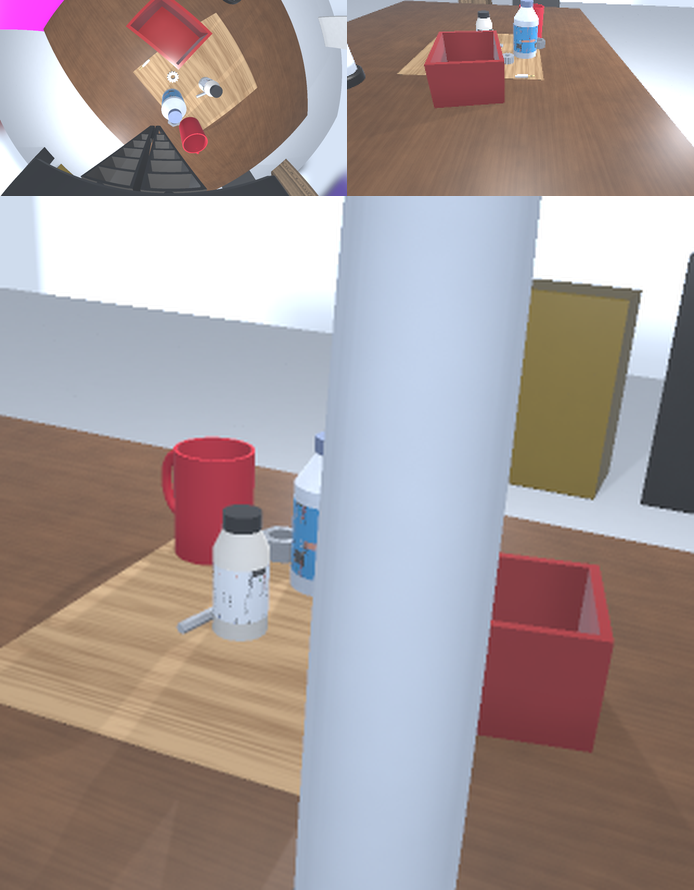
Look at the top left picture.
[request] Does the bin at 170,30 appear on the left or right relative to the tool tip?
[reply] right
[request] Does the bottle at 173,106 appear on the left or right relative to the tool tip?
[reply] right
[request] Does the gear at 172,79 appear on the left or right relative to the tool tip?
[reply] right
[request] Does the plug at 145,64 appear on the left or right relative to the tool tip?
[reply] left
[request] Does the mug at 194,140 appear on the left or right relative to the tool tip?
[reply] right
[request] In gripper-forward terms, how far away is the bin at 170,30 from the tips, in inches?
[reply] 9.5 in
